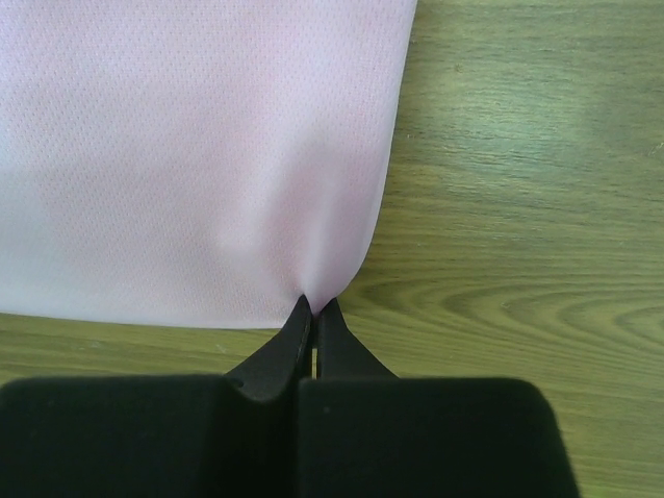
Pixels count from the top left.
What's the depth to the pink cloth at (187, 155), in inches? 4.7in
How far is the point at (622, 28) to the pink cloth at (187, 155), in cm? 11.4cm
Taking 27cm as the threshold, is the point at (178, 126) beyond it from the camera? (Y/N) N
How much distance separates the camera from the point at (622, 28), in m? 0.093m
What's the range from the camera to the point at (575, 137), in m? 0.108m
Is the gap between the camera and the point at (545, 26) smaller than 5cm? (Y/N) N
